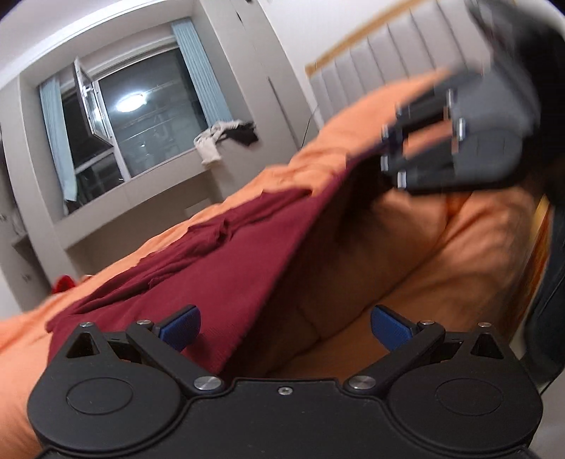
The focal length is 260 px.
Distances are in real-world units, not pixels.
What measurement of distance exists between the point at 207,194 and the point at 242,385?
8.249 ft

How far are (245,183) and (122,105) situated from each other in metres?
1.748

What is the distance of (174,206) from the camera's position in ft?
7.467

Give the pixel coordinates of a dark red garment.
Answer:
(212, 275)

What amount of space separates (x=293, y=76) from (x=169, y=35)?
148.4 cm

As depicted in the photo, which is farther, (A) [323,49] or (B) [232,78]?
(B) [232,78]

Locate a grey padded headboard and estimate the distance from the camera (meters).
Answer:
(388, 53), 0.959 meters

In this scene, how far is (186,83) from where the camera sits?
2.367m

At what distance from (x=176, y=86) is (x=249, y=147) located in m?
1.371

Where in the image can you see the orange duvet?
[458, 247]

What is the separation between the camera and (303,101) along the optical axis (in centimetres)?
208.6

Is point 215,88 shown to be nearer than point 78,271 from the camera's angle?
No

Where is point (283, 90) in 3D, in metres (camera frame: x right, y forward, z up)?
(-0.042, 2.006, 1.346)

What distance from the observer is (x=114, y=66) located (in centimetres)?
182.3

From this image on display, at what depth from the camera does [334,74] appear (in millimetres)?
1351

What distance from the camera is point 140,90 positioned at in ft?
7.044

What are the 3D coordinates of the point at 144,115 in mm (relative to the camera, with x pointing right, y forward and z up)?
(-1520, 2242, 1378)

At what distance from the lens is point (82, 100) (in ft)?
4.653

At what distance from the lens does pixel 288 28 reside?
65.99 inches

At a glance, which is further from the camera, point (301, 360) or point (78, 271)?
point (78, 271)
